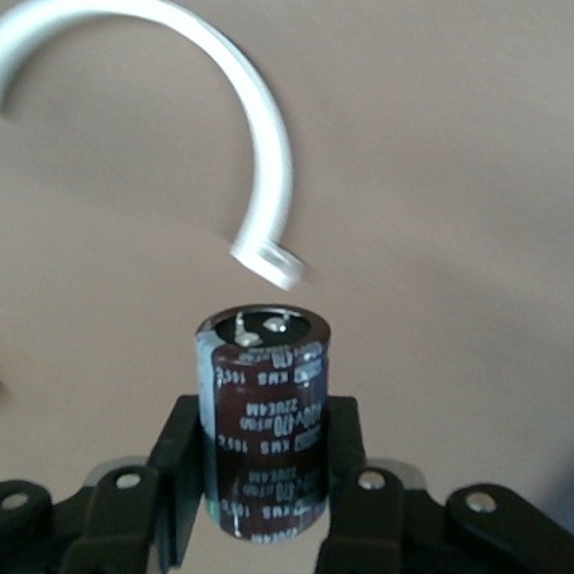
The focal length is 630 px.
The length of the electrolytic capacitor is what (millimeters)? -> ~52 millimetres
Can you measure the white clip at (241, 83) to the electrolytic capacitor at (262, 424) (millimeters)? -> ~179 millimetres
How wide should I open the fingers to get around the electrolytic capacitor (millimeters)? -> ~27 millimetres
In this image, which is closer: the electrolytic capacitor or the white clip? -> the electrolytic capacitor
